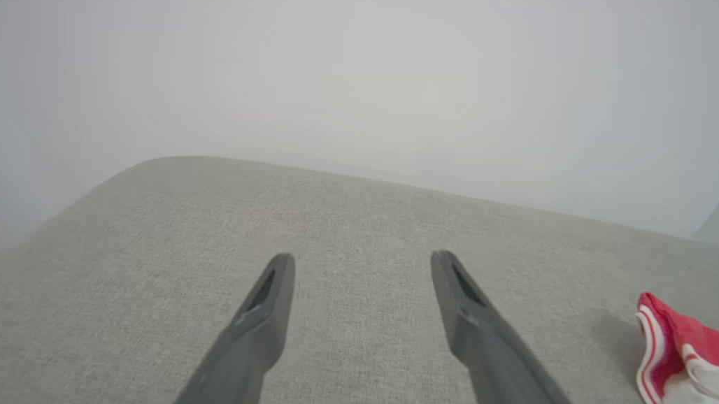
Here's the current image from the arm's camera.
pixel column 691, row 87 depth from viewpoint: 55 cm
depth gap pixel column 493, row 1 vs pixel column 685, row 373: 28 cm
which nearer pixel column 256, row 118 or pixel column 336, row 400: pixel column 336, row 400
